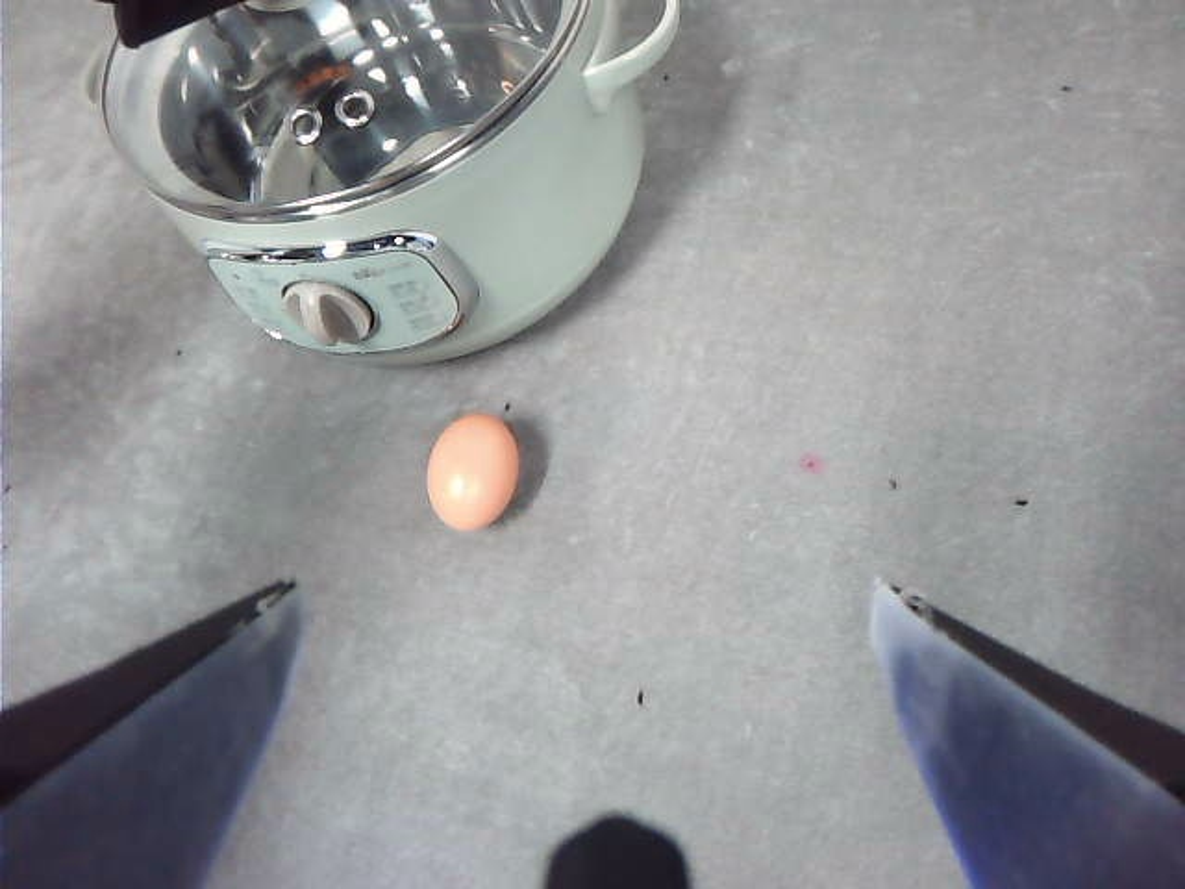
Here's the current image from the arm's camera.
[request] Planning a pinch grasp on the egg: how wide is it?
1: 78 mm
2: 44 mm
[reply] 2
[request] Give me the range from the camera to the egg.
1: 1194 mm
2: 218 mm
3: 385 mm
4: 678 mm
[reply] 3
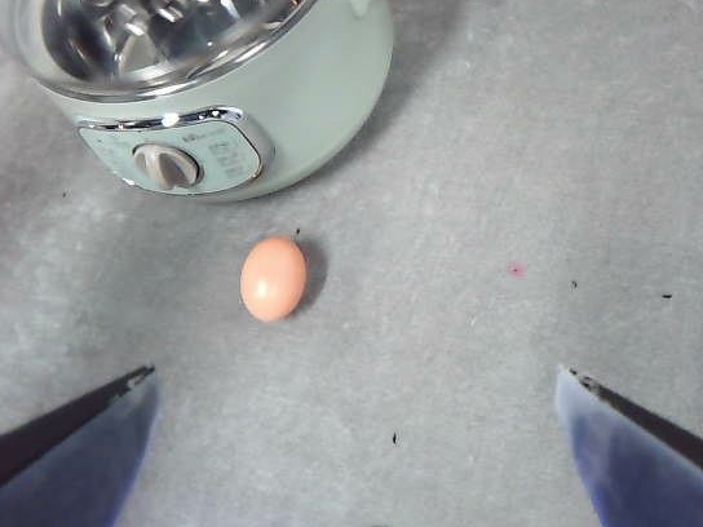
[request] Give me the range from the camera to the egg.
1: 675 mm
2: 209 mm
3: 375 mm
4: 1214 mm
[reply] 3
